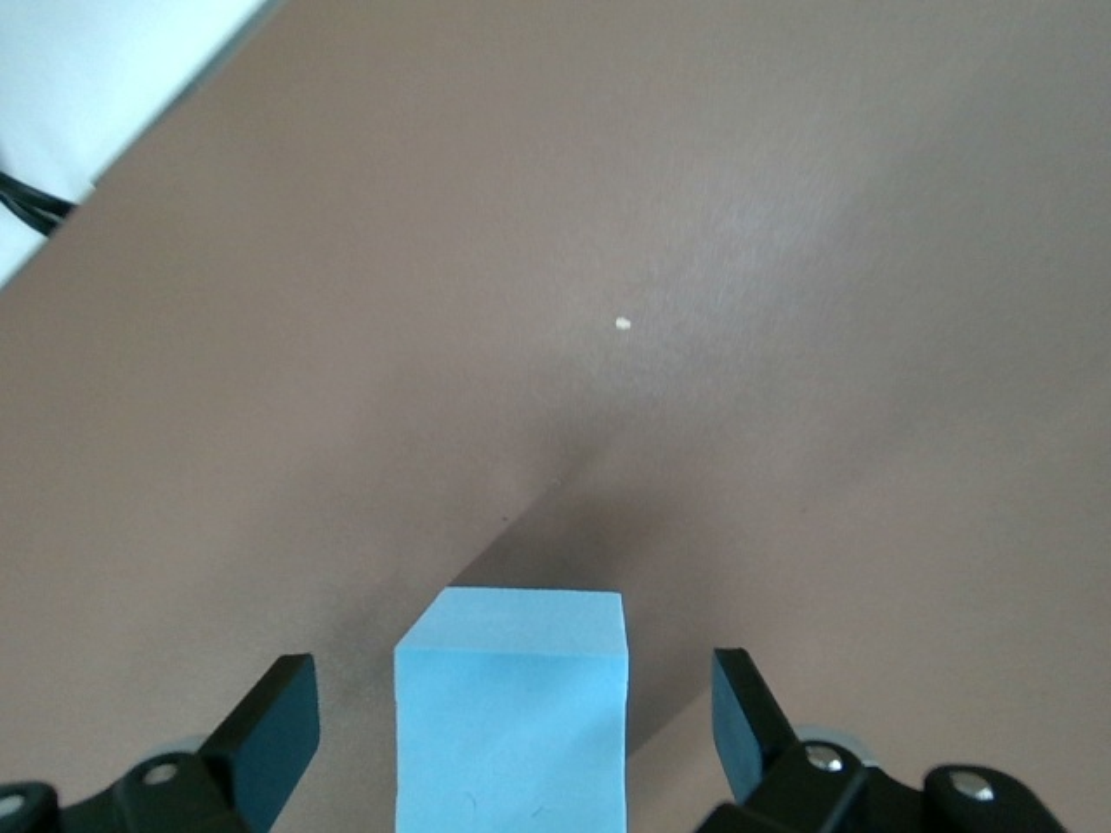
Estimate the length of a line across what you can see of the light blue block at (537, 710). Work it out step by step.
True span: about 5.8 cm
Edge pixels: (398, 710), (624, 710)
Span in pixels = 624 - 398 = 226 px
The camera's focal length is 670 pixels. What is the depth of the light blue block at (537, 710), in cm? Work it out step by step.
Depth = focal length * true span / span in pixels = 670 * 5.8 / 226 = 17.2 cm
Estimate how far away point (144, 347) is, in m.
0.24
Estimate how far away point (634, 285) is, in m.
0.23
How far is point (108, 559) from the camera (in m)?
0.24
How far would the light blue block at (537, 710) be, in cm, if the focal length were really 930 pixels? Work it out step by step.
Depth = focal length * true span / span in pixels = 930 * 5.8 / 226 = 23.9 cm
